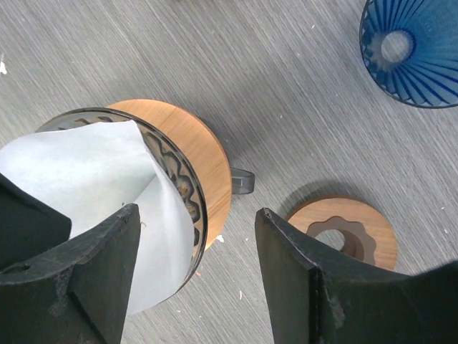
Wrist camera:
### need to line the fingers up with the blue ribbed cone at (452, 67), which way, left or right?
right

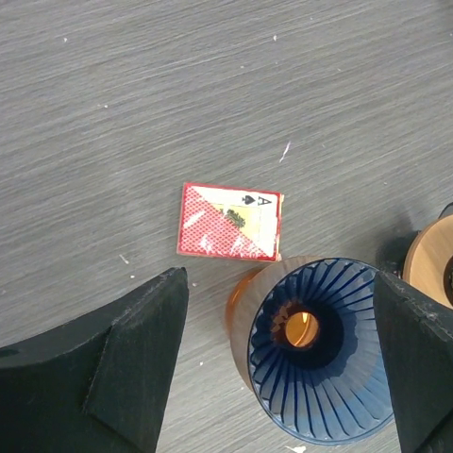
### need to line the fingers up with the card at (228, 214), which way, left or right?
left

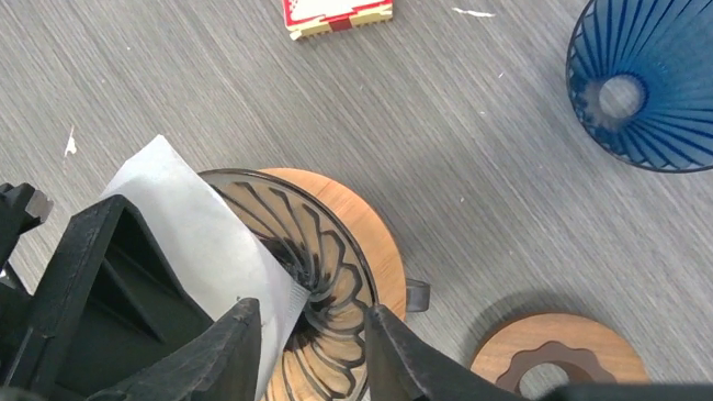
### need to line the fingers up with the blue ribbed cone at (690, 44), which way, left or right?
right

